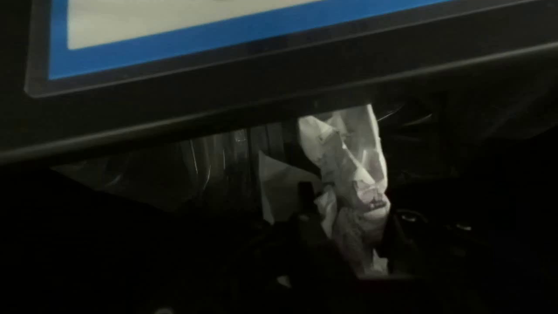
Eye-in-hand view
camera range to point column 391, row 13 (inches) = 4
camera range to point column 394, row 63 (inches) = 4
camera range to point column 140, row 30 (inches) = 5
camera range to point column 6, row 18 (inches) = 5
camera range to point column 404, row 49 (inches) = 4
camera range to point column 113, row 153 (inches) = 5
